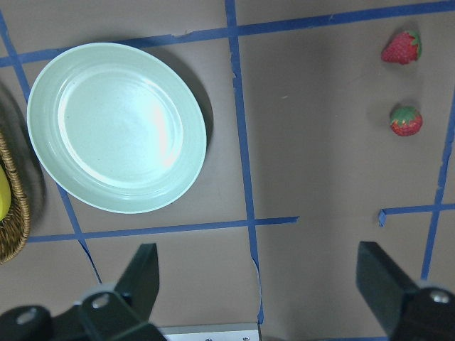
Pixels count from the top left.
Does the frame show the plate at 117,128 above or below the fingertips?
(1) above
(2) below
1
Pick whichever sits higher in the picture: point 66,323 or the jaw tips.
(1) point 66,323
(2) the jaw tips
2
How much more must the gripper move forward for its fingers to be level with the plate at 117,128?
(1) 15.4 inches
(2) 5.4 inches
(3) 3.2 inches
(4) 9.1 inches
4
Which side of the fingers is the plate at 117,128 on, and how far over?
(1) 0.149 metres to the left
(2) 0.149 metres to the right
1
